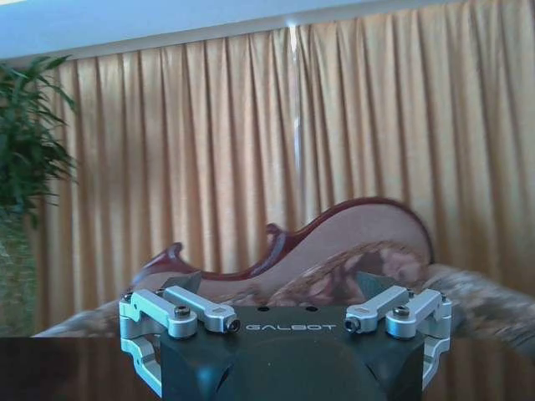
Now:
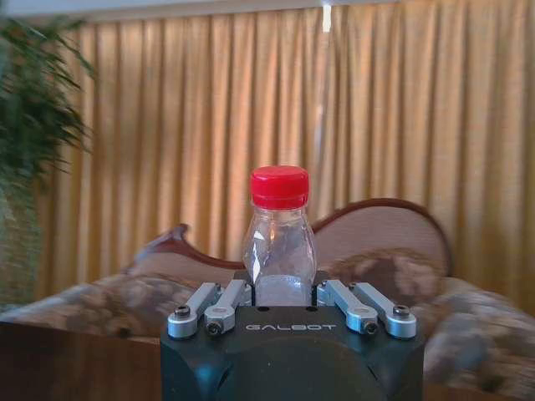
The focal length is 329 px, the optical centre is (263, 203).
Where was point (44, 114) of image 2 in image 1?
[32, 150]
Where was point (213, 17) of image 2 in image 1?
[187, 45]
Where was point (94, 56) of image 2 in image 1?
[75, 91]
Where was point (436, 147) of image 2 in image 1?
[408, 146]
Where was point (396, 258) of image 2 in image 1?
[382, 251]
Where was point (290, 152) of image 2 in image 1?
[272, 164]
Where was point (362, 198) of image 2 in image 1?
[344, 199]
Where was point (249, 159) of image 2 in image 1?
[234, 174]
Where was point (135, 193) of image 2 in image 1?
[125, 219]
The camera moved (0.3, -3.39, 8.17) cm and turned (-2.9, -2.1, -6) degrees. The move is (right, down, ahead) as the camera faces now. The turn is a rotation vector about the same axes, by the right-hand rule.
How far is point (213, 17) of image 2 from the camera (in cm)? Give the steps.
Same point in image 1: (187, 45)
Lens distortion: small
Without the rotation = (187, 45) rotated by (2.9, 2.1, 6) degrees = (216, 19)
Shift in x = 216 − 213 = 3 px, too small to triangulate
Depth by eye ≈ 232.3 cm
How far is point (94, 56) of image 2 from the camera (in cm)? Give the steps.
Same point in image 1: (75, 91)
Lens distortion: small
Without the rotation = (75, 91) rotated by (2.9, 2.1, 6) degrees = (101, 56)
Shift in x = 101 − 94 = 7 px, too small to triangulate
Depth by eye ≈ 249.8 cm
